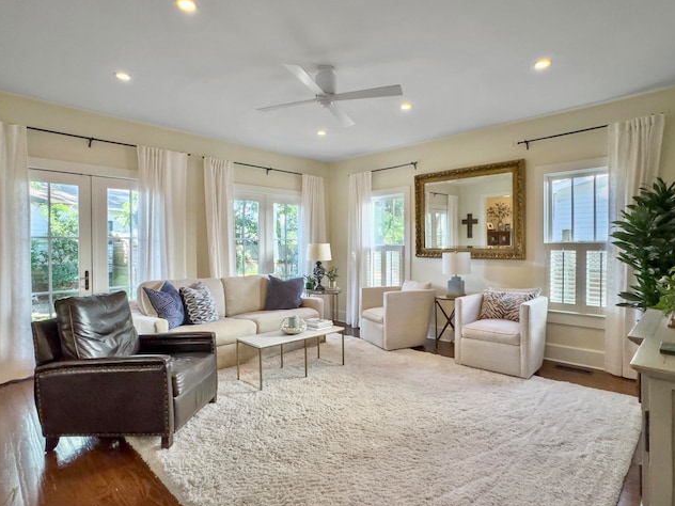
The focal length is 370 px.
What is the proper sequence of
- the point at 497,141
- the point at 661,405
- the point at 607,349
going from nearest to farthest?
the point at 661,405
the point at 607,349
the point at 497,141

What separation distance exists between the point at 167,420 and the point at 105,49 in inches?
106

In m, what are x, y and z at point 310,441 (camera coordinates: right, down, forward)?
(-0.18, 1.25, 2.44)

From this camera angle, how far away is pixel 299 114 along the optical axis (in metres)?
4.16

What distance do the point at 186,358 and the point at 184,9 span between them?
2.41 metres

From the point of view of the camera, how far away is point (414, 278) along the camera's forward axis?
5511 millimetres

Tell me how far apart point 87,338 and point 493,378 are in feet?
11.3

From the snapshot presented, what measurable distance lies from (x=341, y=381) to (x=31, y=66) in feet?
12.4

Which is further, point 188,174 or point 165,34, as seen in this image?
point 188,174

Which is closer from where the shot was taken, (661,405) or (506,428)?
(661,405)

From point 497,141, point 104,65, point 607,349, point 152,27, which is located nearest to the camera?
point 152,27

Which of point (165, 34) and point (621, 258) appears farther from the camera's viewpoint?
point (621, 258)

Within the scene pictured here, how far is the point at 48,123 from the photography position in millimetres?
3831

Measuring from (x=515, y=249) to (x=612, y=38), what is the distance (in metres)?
2.35

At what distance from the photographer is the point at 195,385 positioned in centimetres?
269

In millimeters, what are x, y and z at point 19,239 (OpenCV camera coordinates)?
(-3084, -129, 3594)

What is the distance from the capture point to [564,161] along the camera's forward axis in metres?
4.07

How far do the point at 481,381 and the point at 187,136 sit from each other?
454cm

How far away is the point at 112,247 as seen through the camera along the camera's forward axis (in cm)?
427

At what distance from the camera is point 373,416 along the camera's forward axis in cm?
278

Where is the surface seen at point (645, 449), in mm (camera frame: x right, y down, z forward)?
(1192, 762, 1422)

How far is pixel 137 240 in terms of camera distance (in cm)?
441

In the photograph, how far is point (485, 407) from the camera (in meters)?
2.92
